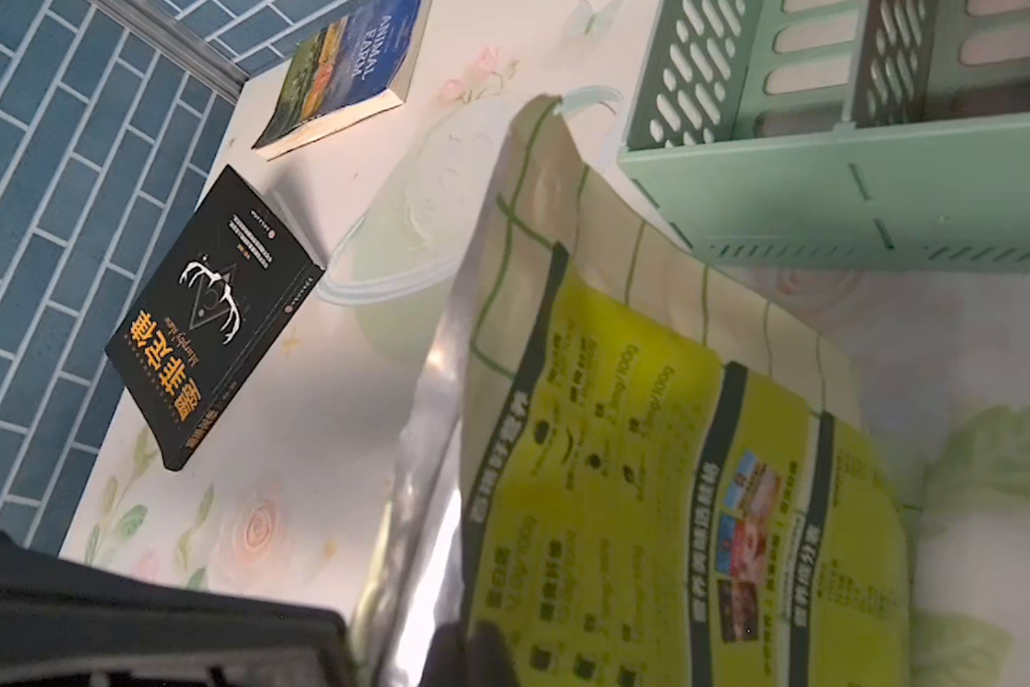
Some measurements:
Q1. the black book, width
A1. Maybe 8.2 in.

